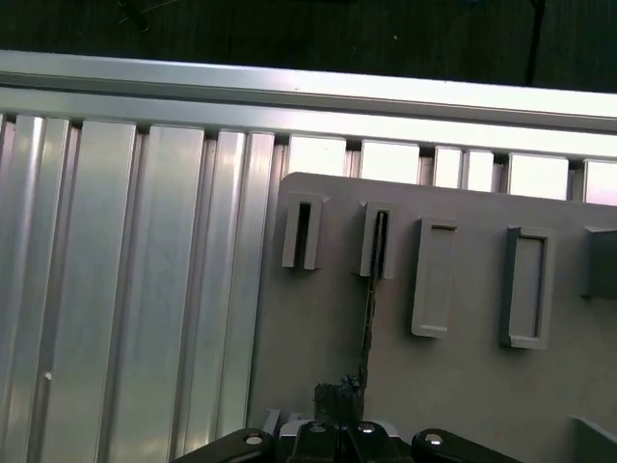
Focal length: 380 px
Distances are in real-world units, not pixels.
- need distance the spot at pixel 483,167 to the spot at pixel 115,170
- 20.1 cm.
- What is the Euclidean distance between the spot at pixel 65,225 and the spot at pixel 119,395?
- 9.9 cm.
- Tell me: the spot at pixel 136,54 or the spot at pixel 48,204, which is nearer the camera?
- The spot at pixel 48,204.
- how far the spot at pixel 566,397 from the spot at pixel 48,204
- 29.4 cm.
- How far away does the spot at pixel 119,395 sit from the point where this was shot?
- 20.7 cm.
